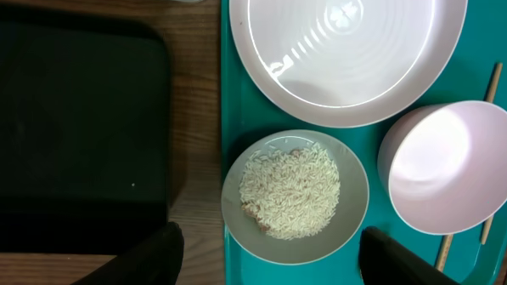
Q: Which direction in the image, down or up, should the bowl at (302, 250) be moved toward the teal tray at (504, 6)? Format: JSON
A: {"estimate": "up"}
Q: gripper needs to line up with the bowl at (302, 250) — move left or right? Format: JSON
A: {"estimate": "right"}
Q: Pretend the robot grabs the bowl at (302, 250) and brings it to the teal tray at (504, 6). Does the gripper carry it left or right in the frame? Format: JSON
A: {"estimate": "right"}
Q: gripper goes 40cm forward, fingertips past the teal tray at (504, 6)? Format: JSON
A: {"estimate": true}
